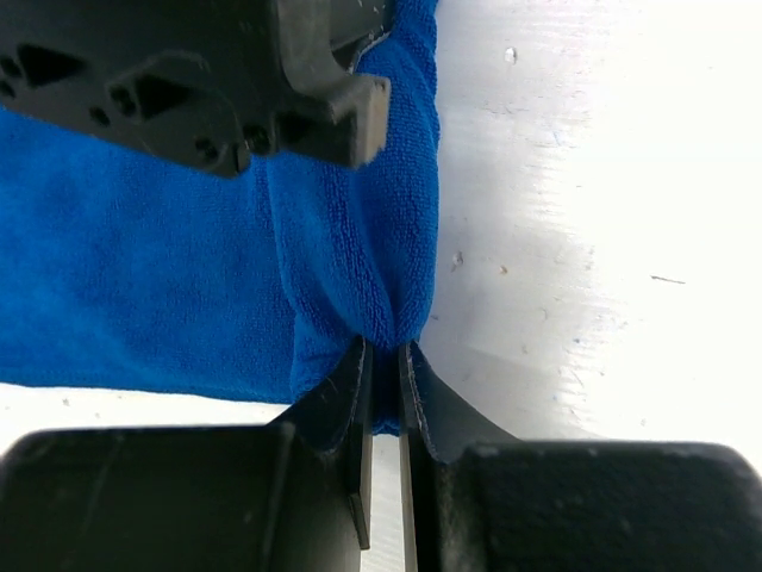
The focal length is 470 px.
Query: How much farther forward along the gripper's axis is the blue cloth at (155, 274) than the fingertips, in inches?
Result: approximately 1.6 in
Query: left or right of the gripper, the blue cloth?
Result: left
